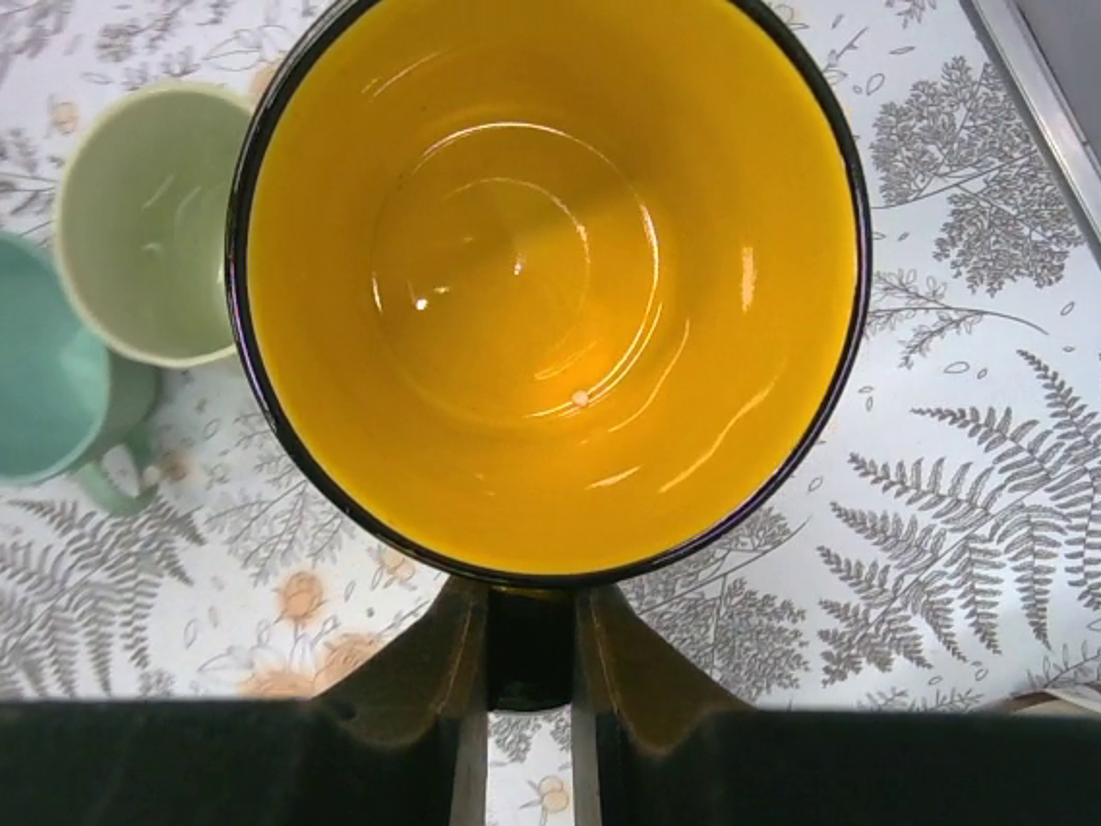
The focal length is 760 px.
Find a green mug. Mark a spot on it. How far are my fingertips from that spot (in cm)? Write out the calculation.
Where the fingertips would meet: at (535, 570), depth: about 14.9 cm
Green mug: at (148, 175), depth: about 25.6 cm
Forward = object depth - fingertip depth = 25.6 - 14.9 = 10.7 cm
Right of the fingertips: about -13.3 cm
Down from the fingertips: about -12.0 cm
Straight-line distance = sqrt(forward^2 + right^2 + down^2) = sqrt(10.7^2 + (-13.3)^2 + (-12.0)^2) = 20.9 cm
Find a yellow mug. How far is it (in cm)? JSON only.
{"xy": [548, 269], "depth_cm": 14.7}
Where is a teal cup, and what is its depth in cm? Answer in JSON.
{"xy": [28, 401], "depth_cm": 31.4}
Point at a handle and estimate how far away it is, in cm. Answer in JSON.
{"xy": [105, 494], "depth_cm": 28.1}
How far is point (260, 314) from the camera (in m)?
0.101
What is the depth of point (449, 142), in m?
0.135
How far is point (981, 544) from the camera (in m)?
0.285
